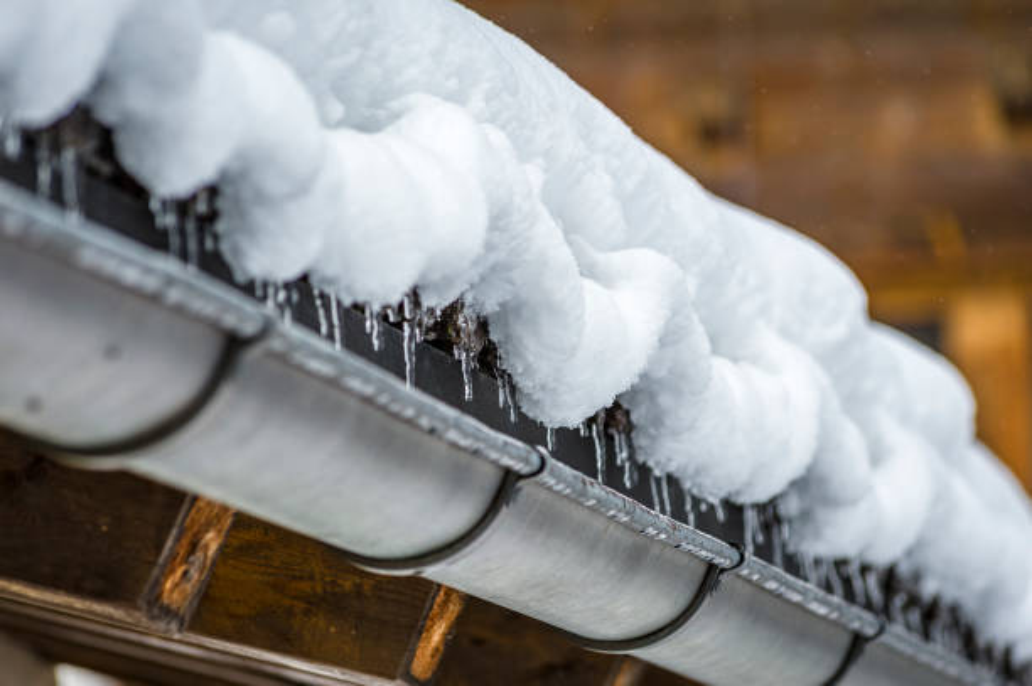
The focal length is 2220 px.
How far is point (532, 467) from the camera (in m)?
2.258
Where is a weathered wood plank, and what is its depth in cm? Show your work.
Pixel: (186, 563)
Endpoints: (161, 624), (213, 503)
Apparent span = √((213 - 161)² + (624 - 503)²) = 132 px
Actual span ≈ 15.0 cm
Depth = focal length · actual span / apparent span = 2220 · 15.0 / 132 = 252.3 cm
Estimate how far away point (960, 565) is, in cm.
348.6
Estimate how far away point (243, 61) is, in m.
1.940
